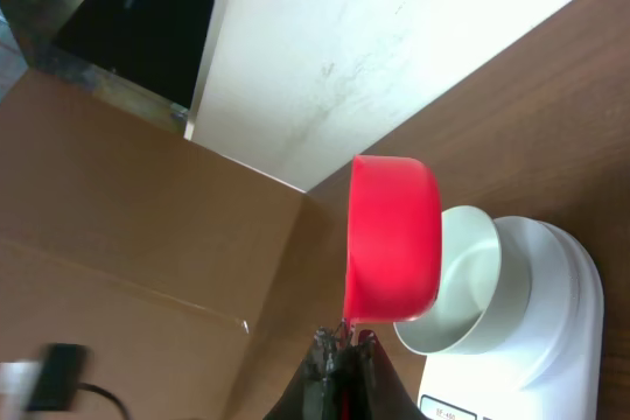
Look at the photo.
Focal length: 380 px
What's the span of the scoop at pixel [393, 272] along its longest direction?
A. 1.1 cm
B. 2.8 cm
C. 4.5 cm
D. 1.7 cm
Answer:
C.
When you look at this photo, can you tell me which of the two, the scale at pixel [531, 379] or the scoop at pixel [393, 272], is positioned farther away from the camera that took it?
A. the scale
B. the scoop
Answer:
A.
distance the scale at pixel [531, 379] and the scoop at pixel [393, 272]
A. 6.4 cm
B. 21.6 cm
C. 9.6 cm
D. 14.4 cm
Answer:
B.
From this photo, how wide is the scoop at pixel [393, 272]?
A. 9.6 cm
B. 3.8 cm
C. 6.0 cm
D. 2.4 cm
Answer:
D.
